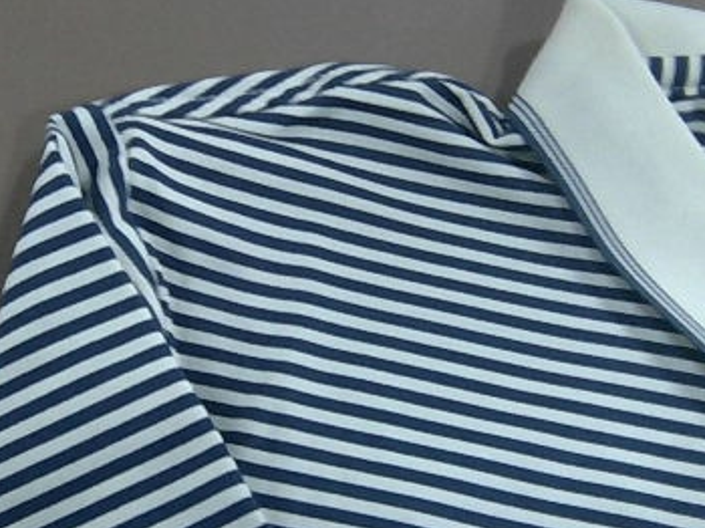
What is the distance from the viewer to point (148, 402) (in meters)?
0.201

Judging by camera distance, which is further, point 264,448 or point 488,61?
point 488,61

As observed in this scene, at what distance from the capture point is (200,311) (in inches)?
8.66

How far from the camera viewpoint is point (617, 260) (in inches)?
9.79

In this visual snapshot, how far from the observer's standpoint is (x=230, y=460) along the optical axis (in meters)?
0.200

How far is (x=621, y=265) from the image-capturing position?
248 millimetres

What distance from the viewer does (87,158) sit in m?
0.221

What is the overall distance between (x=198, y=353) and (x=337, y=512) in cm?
4.8

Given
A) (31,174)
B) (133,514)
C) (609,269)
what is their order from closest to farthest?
(133,514)
(31,174)
(609,269)

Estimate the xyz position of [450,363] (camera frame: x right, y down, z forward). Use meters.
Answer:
(0.024, 0.024, 0.232)

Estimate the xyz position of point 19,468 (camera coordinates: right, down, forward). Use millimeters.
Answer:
(-71, 44, 194)

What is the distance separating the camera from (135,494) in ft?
0.638

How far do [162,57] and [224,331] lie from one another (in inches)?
3.03

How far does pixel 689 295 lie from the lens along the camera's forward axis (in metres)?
0.249

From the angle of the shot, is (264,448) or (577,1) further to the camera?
(577,1)

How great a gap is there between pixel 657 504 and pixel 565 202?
7.8 centimetres

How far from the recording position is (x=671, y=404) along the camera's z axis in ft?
0.794

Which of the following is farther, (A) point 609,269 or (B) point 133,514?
(A) point 609,269

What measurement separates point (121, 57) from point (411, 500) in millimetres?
133

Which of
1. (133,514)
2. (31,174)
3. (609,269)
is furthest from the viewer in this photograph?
(609,269)

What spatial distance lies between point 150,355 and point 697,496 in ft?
0.443

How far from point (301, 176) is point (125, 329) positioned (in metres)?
0.062

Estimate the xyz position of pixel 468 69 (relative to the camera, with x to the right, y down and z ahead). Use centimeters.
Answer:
(3.1, -5.3, 26.6)
